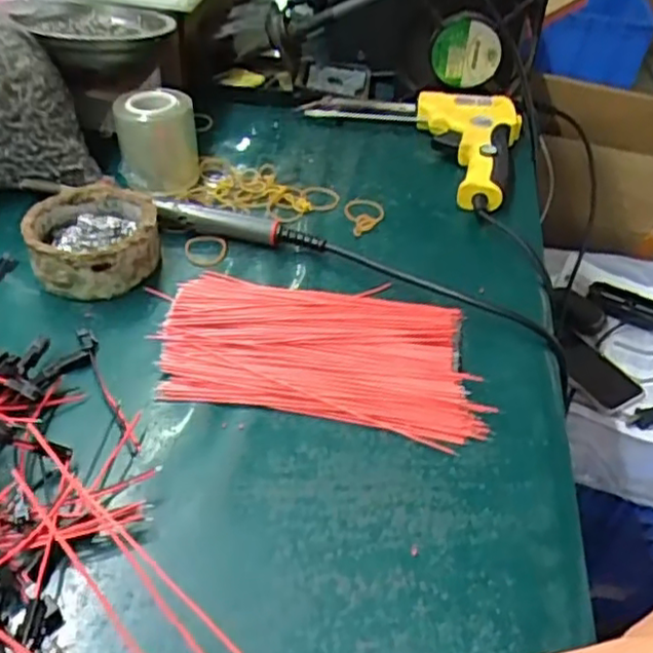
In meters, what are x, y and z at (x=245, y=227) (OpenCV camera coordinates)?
(-0.059, -0.073, 0.511)

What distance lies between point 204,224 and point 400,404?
21.4cm

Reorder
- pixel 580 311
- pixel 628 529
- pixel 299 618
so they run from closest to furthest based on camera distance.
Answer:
pixel 299 618 < pixel 628 529 < pixel 580 311

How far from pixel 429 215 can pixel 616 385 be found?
1.604ft

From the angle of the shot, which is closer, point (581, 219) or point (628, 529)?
point (628, 529)

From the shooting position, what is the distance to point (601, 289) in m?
1.05

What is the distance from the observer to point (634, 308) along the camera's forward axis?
3.347 ft

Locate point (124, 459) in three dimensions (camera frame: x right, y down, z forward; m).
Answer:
(-0.106, 0.070, 0.367)

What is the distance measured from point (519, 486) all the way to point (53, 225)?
1.174ft

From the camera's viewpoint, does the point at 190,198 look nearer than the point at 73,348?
No

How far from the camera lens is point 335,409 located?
397 millimetres

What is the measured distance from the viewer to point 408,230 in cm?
54.2

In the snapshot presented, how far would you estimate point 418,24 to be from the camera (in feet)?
2.09

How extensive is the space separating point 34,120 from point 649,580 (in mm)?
974

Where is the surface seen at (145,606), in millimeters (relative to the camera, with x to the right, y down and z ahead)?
(-81, 125, 311)

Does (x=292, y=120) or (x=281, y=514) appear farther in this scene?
(x=292, y=120)

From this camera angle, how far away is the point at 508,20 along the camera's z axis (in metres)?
0.62

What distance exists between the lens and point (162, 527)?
1.122 ft

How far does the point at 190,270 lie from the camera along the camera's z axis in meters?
0.51

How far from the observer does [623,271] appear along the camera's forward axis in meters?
1.08

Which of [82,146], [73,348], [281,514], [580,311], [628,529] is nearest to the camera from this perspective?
[281,514]

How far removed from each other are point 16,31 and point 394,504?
0.44 metres

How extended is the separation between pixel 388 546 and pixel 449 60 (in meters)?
0.47
